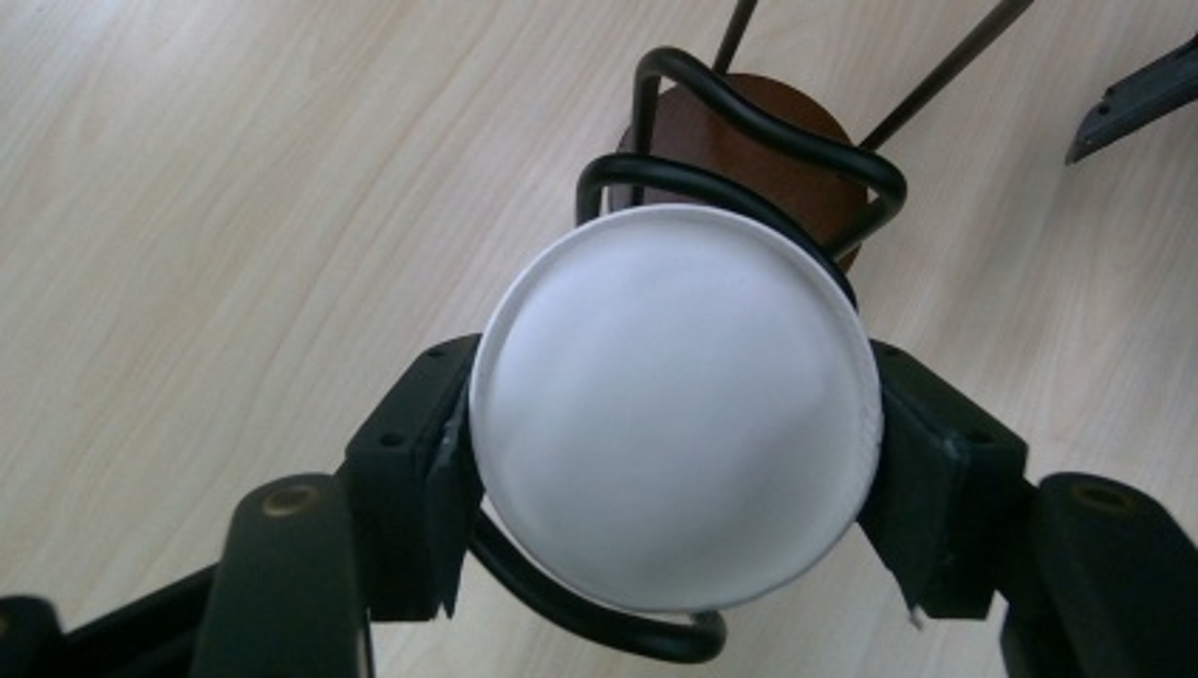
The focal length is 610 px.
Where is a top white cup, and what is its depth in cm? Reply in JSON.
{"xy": [676, 405], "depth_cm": 8.2}
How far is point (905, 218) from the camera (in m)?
0.26
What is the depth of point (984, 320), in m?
0.26
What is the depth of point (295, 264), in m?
0.25
